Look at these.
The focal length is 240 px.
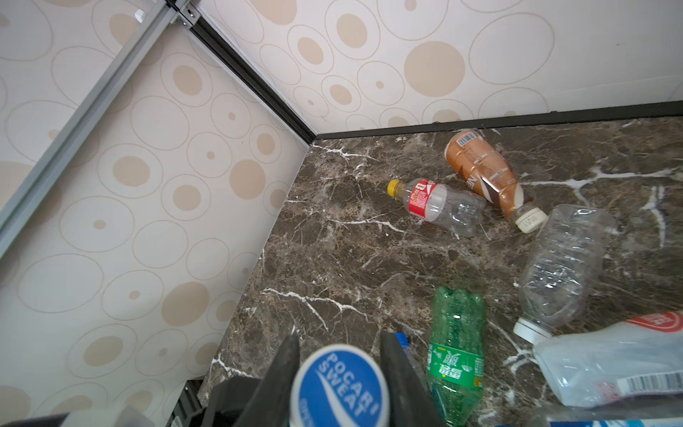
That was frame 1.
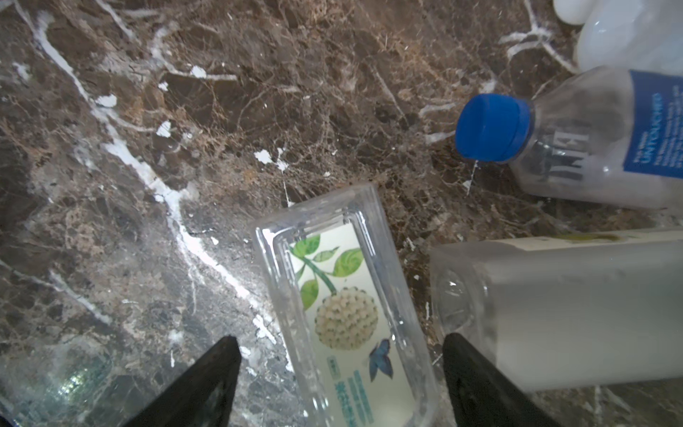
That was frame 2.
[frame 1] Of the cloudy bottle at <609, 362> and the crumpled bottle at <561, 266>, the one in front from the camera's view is the cloudy bottle.
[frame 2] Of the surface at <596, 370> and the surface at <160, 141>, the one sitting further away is the surface at <160, 141>.
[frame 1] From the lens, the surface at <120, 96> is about 18.3 inches away.
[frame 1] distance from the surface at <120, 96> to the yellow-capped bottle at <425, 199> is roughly 23.7 inches
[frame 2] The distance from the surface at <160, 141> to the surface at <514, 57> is 9.0 inches.
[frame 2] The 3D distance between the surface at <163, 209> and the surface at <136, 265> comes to 1.4 inches.
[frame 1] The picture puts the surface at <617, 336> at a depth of 8.4 inches.
